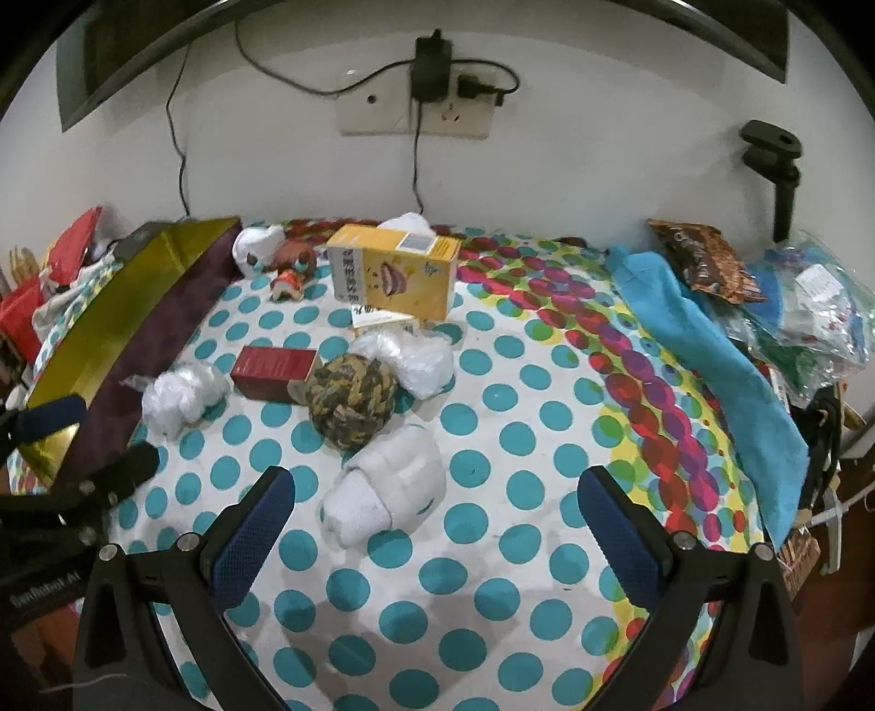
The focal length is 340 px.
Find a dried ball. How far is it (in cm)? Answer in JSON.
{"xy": [350, 393], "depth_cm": 17.3}
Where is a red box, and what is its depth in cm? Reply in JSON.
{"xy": [266, 373], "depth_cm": 19.8}
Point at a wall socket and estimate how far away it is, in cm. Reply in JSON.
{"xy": [378, 107], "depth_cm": 27.6}
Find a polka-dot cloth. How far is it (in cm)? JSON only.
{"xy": [490, 606], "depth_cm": 14.2}
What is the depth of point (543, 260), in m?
0.34
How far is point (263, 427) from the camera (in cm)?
20.5
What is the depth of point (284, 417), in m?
0.21
